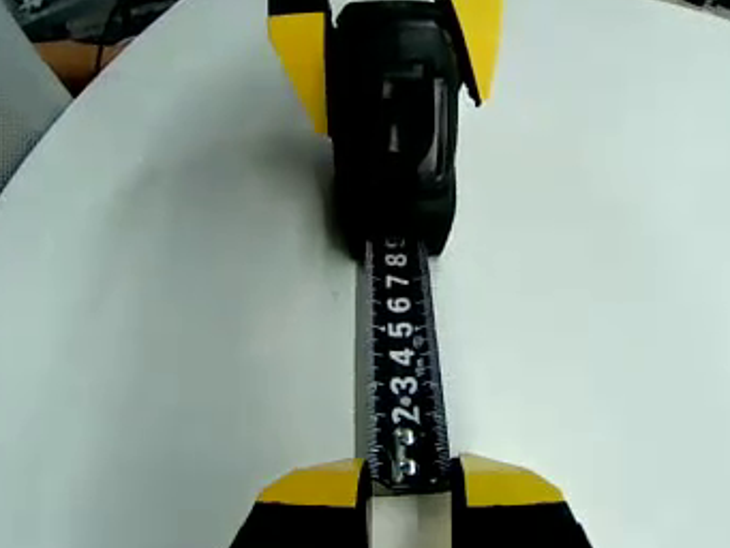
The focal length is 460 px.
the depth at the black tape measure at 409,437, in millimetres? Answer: 118 mm from the camera.
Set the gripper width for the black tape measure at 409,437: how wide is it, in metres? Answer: Something like 0.021 m.
